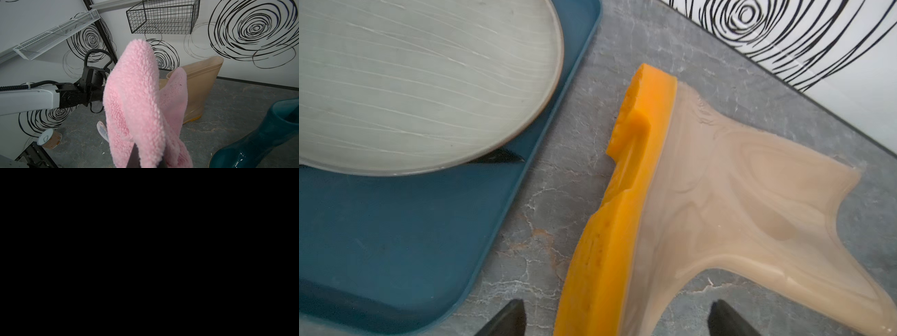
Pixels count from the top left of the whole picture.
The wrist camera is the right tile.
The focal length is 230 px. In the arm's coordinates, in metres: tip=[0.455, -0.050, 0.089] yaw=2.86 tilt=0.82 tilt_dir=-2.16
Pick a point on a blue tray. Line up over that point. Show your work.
Blue tray: pixel (398, 240)
Where the gripper would land: (618, 306)
Error right in the image ≈ -0.119 m
Error up in the image ≈ 0.028 m
Image right, in the arm's axes = (cos(yaw), sin(yaw)) = (cos(2.86), sin(2.86)) = (-0.961, 0.278)
Image up, in the arm's axes = (-sin(yaw), cos(yaw)) = (-0.278, -0.961)
Move = error right × image right + error up × image up = -0.119 × (-0.961, 0.278) + 0.028 × (-0.278, -0.961) = (0.107, -0.060) m
Goal = tip + move = (0.455, -0.050) + (0.107, -0.060) = (0.562, -0.110) m
Distance to move = √(0.107² + (-0.060)²) = 0.123 m
Lined up to begin with (within 0.02 m)? 0.123 ≥ 0.02, so no
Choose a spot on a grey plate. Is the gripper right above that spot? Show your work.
Grey plate: pixel (415, 69)
Where the gripper would land: (618, 306)
Error right in the image ≈ -0.130 m
Error up in the image ≈ 0.138 m
Image right, in the arm's axes = (cos(yaw), sin(yaw)) = (cos(2.86), sin(2.86)) = (-0.961, 0.278)
Image up, in the arm's axes = (-sin(yaw), cos(yaw)) = (-0.278, -0.961)
Move = error right × image right + error up × image up = -0.130 × (-0.961, 0.278) + 0.138 × (-0.278, -0.961) = (0.087, -0.169) m
Goal = tip + move = (0.455, -0.050) + (0.087, -0.169) = (0.542, -0.219) m
Distance to move = √(0.087² + (-0.169)²) = 0.190 m
Lined up (within 0.02 m)? 0.190 ≥ 0.02, so no
